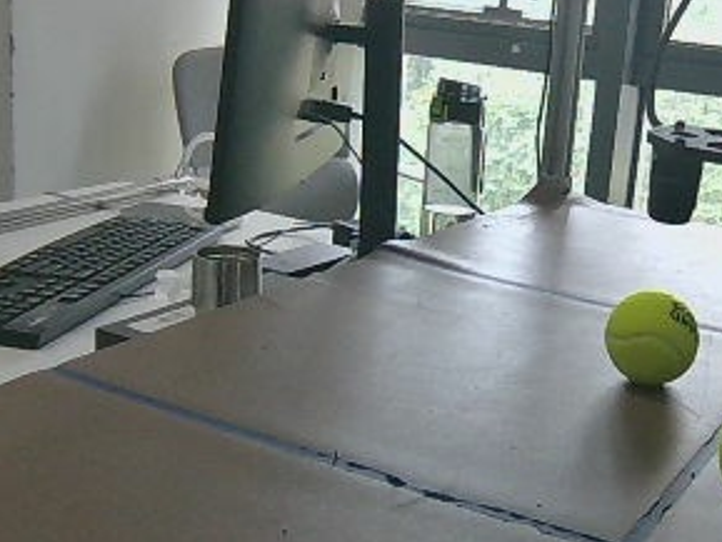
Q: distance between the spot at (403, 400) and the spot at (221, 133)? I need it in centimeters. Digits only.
35.7
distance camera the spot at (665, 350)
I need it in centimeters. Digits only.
78.1
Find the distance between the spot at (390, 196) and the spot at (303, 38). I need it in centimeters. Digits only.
19.1
